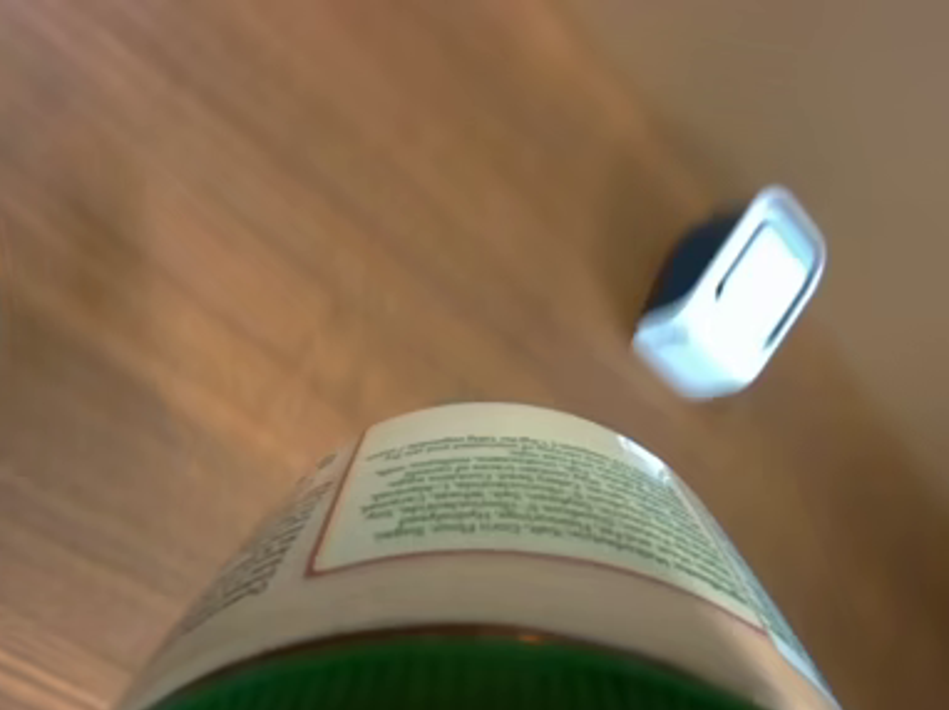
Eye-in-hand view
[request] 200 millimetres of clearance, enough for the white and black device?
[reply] Yep
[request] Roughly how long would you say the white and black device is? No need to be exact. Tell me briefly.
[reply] About 154 millimetres.
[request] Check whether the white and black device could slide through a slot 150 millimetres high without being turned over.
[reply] Yep
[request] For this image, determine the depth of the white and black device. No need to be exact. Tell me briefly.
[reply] Around 558 millimetres.
